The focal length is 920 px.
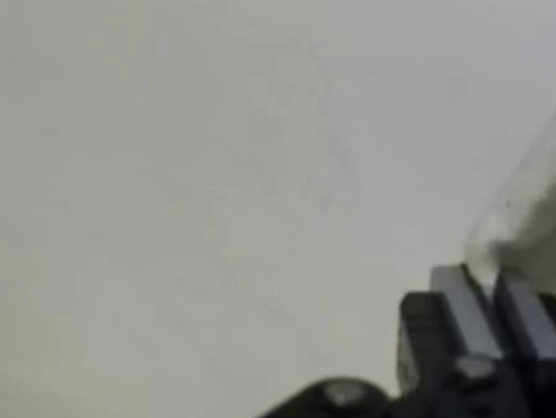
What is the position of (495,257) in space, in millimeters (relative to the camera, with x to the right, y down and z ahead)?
(43, 9, 179)

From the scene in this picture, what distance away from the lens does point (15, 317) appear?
40.6cm

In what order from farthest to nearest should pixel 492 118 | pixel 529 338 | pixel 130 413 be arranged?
pixel 130 413, pixel 492 118, pixel 529 338

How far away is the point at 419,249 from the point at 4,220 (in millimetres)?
194

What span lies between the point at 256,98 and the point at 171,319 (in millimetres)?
94

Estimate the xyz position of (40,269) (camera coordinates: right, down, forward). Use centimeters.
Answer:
(-10.3, 2.6, 40.1)

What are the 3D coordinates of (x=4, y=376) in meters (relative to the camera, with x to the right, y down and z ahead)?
(-0.120, 0.074, 0.407)

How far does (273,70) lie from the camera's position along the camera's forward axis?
355mm

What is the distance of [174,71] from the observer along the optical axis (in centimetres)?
37.6

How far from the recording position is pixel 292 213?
13.62 inches

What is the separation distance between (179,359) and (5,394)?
3.65 inches

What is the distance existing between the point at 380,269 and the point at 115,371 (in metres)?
0.125

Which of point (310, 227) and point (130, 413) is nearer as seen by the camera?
point (310, 227)

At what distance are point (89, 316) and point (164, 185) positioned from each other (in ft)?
0.214

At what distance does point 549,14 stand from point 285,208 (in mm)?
117

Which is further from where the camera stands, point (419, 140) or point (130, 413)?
point (130, 413)

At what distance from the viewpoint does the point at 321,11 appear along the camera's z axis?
348 millimetres

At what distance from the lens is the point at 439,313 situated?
6.17 inches

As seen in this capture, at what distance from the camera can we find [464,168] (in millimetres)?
316

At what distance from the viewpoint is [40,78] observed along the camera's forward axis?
408mm

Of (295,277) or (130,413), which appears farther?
(130,413)

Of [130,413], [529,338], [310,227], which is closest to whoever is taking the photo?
[529,338]

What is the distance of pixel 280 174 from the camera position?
0.350 metres
